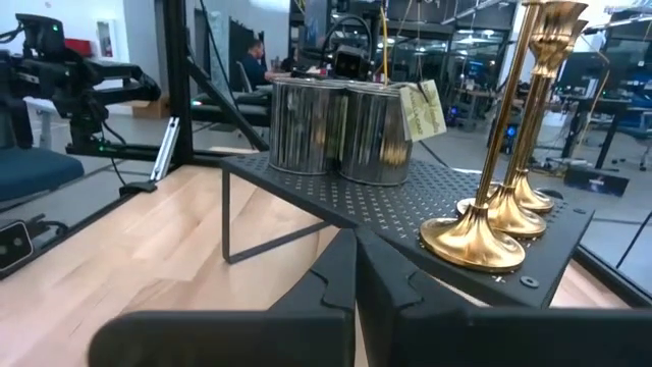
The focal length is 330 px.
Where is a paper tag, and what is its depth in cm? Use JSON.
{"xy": [422, 112], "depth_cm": 30.7}
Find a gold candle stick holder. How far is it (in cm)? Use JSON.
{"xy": [460, 239], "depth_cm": 20.7}
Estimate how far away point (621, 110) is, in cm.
350.8
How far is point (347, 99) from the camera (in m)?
0.329
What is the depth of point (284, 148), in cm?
33.9
